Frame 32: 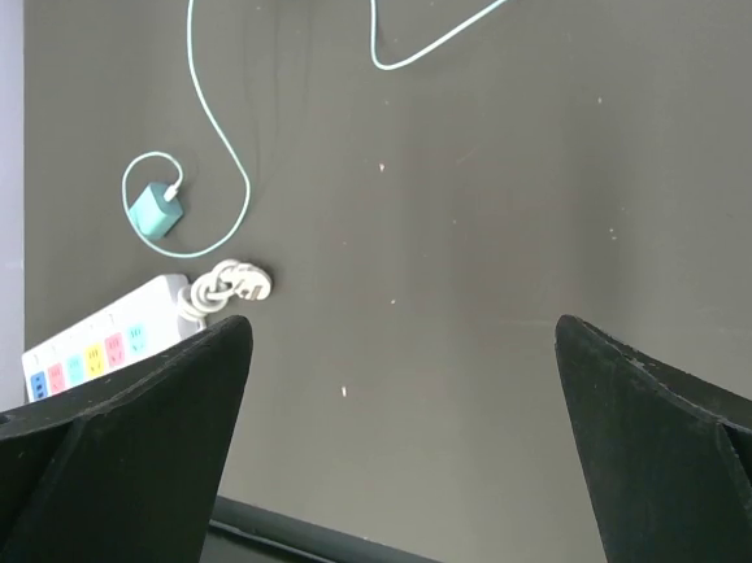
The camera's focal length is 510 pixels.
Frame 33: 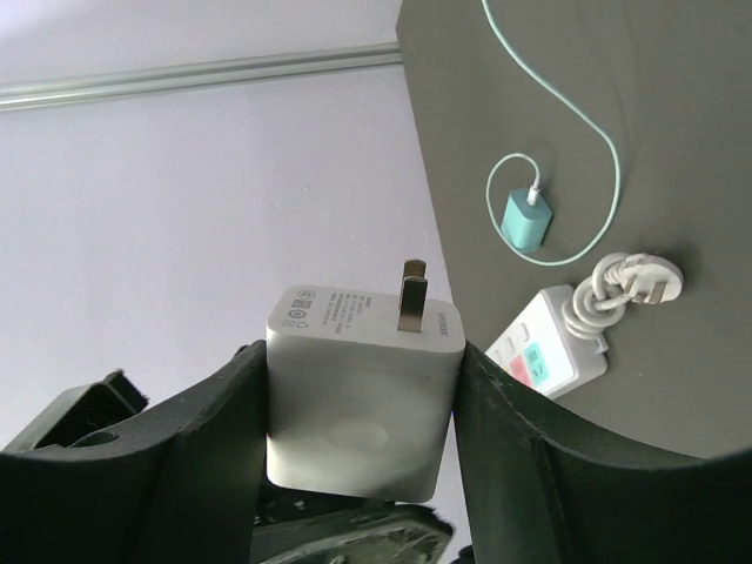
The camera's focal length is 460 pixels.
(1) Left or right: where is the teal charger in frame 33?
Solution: right
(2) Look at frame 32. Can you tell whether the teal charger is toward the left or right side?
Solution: left
